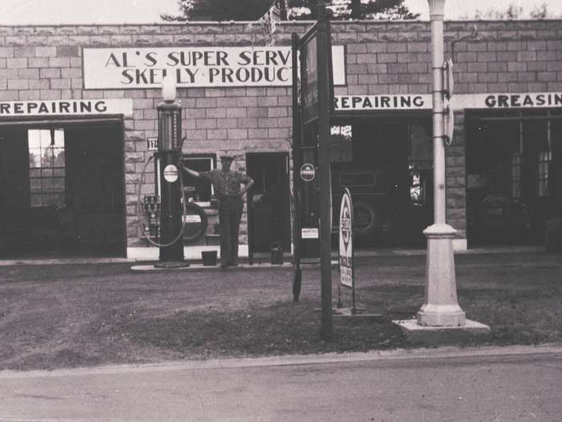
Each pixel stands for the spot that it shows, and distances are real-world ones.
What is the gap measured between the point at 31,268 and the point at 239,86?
633cm

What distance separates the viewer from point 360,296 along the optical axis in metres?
11.1

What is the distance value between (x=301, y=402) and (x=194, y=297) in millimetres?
5119

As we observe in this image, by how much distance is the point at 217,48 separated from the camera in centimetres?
2026

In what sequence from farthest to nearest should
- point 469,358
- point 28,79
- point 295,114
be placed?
1. point 28,79
2. point 295,114
3. point 469,358

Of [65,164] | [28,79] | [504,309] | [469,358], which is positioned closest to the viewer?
[469,358]

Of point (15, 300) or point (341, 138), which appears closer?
point (15, 300)

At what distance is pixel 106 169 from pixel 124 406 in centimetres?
1874

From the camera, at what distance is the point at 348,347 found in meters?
8.67

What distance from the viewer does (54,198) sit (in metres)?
24.7

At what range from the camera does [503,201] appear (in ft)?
77.7

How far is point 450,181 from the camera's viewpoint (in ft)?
68.3

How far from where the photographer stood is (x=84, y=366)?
821 centimetres

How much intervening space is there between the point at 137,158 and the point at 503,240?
32.8 ft

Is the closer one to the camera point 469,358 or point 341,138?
point 469,358

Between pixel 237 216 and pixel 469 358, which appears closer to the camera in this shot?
pixel 469 358

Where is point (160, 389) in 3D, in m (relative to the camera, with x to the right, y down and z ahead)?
(-0.95, 1.41, 6.87)

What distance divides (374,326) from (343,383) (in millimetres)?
2351

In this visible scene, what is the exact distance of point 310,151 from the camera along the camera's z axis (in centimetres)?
1632

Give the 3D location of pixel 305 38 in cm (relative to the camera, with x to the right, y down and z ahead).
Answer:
(26, -187, 962)

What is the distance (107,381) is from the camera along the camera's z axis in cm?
729

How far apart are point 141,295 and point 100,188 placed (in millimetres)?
13214

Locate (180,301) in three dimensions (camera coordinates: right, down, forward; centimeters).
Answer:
(-126, 114, 1096)
